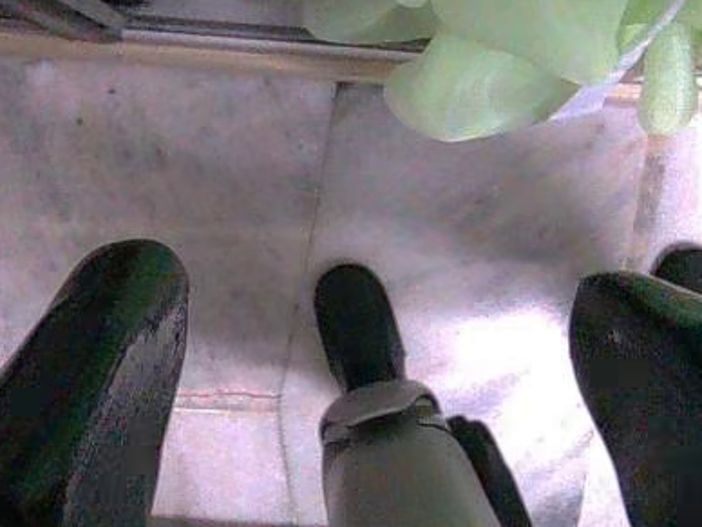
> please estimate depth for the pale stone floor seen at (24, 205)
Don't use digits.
Twenty-five inches
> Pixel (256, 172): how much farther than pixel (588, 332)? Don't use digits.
Twenty-one inches
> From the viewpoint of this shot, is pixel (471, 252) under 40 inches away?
Yep
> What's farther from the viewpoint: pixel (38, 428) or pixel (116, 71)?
Pixel (116, 71)
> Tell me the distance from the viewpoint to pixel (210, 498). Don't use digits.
Twenty-seven inches
